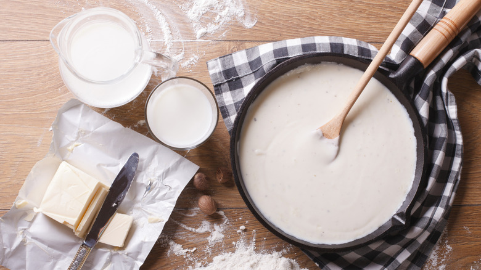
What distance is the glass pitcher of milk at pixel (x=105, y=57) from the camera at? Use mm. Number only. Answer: 604
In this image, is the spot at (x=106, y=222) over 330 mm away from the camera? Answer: yes
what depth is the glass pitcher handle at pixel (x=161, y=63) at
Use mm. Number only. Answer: 598
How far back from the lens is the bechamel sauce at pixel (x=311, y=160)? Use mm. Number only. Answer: 573
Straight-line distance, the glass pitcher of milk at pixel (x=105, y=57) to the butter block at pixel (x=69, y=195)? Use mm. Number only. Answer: 192
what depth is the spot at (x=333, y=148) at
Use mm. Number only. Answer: 572
